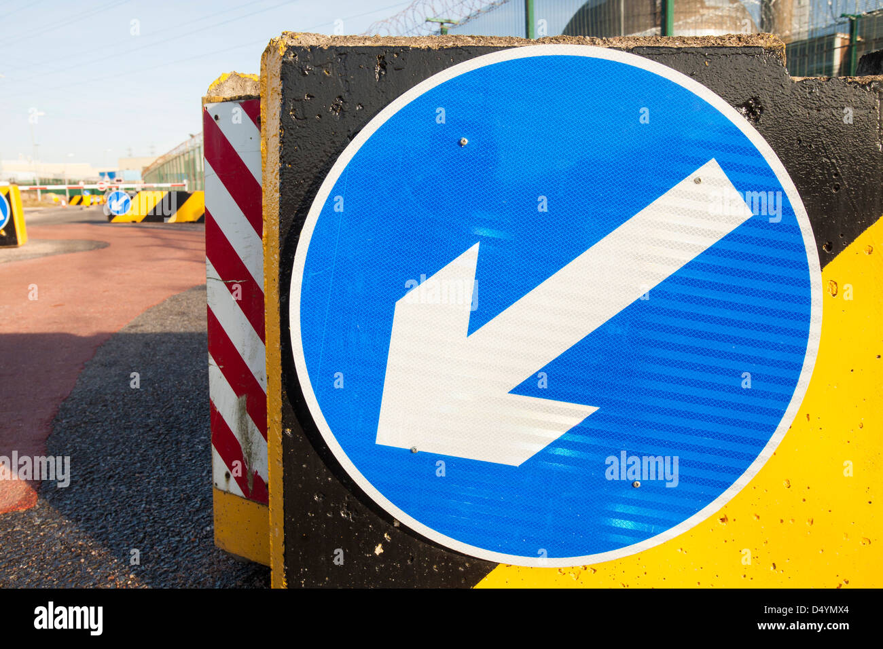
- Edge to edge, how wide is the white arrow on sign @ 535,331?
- 0.228 metres
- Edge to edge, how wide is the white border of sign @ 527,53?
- 0.596 metres
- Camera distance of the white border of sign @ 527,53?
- 0.760 metres
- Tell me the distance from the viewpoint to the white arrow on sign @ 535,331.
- 0.768 metres
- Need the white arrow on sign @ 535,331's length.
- 0.493 metres
